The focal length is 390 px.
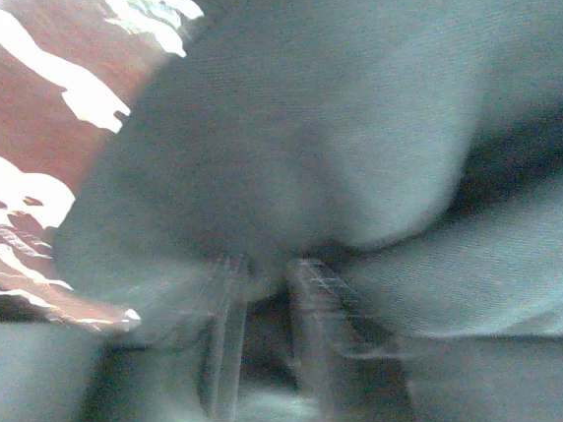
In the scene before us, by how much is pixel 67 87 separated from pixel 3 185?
2.21 inches

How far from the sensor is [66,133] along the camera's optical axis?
0.406ft

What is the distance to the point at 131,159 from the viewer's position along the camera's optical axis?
5.08 inches

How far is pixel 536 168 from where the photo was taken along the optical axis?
0.384 ft

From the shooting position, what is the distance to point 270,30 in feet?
0.327

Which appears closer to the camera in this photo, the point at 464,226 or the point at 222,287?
the point at 222,287

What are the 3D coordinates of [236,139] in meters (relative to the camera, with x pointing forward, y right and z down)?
(0.122, -0.014, -0.023)

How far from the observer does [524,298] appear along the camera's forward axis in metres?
0.137

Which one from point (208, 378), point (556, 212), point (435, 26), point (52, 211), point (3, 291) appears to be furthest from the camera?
point (3, 291)

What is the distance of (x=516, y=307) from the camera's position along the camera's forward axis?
140mm

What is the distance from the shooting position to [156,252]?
15.8 centimetres

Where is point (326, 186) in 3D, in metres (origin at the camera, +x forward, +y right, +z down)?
(0.129, 0.015, -0.008)

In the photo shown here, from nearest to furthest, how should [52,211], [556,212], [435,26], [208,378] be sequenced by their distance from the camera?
1. [208,378]
2. [435,26]
3. [556,212]
4. [52,211]

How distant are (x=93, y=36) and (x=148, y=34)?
16mm

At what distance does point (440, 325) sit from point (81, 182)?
144mm

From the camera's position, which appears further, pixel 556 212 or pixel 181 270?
pixel 181 270

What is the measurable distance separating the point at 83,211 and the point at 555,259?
16.9 cm

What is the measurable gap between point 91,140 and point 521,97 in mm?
130

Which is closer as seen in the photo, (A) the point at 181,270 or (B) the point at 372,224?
(B) the point at 372,224

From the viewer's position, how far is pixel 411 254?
5.34 inches

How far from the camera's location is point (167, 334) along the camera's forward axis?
0.241 ft

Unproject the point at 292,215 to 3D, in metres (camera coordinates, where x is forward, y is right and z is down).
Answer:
(0.139, 0.004, 0.002)

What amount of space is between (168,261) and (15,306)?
10.1 cm
